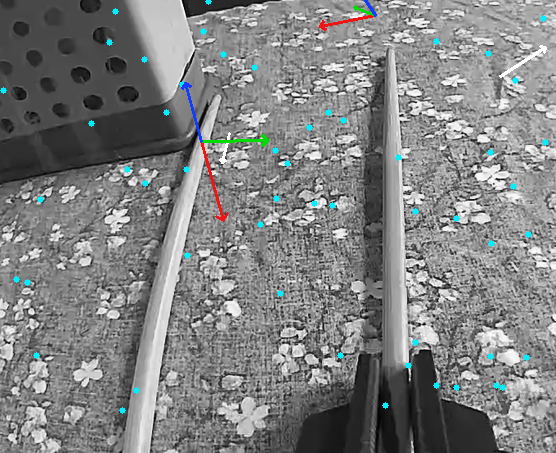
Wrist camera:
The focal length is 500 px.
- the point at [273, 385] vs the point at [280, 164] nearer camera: point at [273, 385]
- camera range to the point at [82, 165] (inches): 9.0
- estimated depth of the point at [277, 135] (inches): 8.2
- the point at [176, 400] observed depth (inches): 5.4
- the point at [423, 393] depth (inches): 3.8
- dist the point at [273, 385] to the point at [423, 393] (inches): 1.9
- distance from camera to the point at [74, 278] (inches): 7.1
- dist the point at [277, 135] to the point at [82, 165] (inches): 3.8
